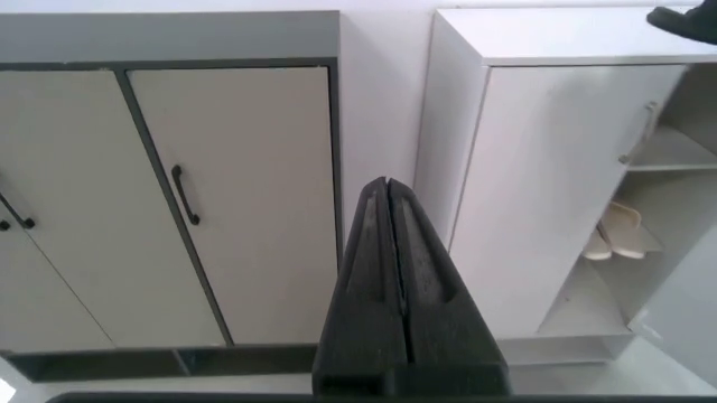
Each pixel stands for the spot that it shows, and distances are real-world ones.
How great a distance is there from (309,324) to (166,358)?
1.348ft

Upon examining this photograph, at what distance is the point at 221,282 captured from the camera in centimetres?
69.4

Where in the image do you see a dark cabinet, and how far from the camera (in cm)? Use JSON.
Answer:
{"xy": [224, 191], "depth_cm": 55.1}

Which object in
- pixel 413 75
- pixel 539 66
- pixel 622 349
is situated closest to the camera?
pixel 539 66

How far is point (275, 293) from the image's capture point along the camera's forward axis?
715 millimetres

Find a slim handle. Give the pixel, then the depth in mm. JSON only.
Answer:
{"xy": [643, 123], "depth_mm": 493}

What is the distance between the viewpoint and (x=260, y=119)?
47.3 centimetres

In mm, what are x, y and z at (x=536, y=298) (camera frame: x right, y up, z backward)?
(374, -190, -760)

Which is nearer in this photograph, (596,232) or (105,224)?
(105,224)

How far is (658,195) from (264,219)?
0.808 m

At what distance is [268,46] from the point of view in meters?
0.461

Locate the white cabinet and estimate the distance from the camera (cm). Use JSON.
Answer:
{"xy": [560, 202], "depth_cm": 58.0}

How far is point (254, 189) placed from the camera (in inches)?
21.55

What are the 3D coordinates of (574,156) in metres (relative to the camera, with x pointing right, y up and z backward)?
(0.311, 0.071, -0.522)

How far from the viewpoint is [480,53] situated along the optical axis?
17.49 inches

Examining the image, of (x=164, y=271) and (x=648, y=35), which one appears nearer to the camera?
(x=648, y=35)

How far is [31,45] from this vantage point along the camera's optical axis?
1.592 ft

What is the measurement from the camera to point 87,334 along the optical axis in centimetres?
81.4

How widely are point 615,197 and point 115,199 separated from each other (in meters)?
1.026

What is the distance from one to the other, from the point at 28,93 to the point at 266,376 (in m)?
0.770
